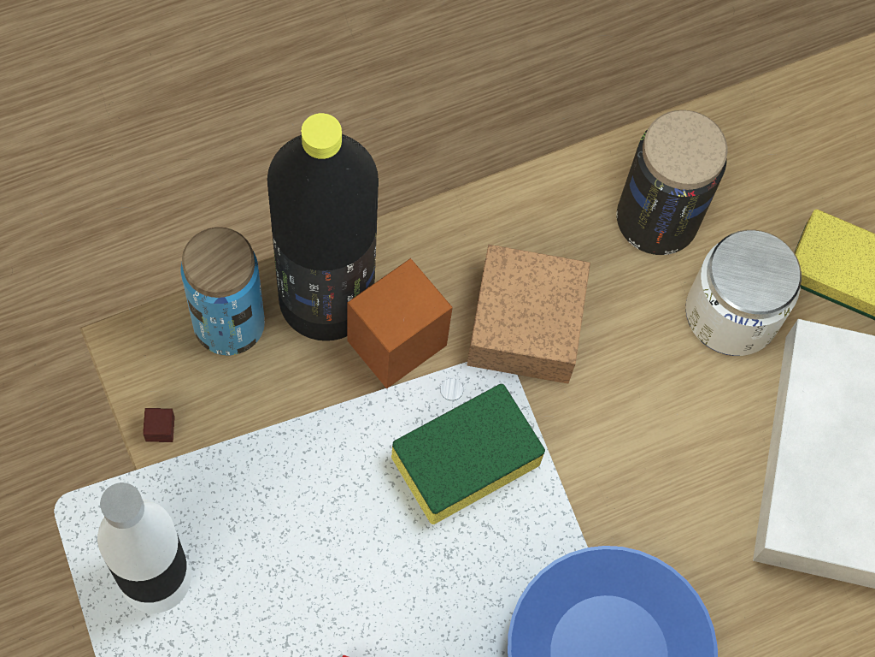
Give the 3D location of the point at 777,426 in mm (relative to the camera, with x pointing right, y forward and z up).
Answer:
(303, 1457, -87)

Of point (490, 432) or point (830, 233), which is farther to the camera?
point (830, 233)

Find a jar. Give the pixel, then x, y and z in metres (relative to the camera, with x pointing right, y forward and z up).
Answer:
(743, 292), at (0.267, 1.421, 0.031)

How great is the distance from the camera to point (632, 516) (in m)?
1.44

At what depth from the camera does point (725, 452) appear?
4.816ft

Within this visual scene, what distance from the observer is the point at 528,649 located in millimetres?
1374

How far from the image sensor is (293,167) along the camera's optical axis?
4.104ft

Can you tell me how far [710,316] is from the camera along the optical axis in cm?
145.2

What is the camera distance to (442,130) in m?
2.32

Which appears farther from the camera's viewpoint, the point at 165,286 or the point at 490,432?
the point at 165,286

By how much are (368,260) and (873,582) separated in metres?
0.52

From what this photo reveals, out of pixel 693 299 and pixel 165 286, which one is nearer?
pixel 693 299

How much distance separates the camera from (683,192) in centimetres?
141.9

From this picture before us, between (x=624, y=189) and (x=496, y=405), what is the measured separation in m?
0.24

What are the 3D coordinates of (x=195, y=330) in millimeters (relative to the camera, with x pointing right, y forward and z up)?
(-217, 1460, -2)

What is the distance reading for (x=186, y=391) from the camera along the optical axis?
1464mm

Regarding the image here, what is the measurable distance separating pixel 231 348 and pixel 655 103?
3.564 ft

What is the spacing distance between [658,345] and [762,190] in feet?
0.64
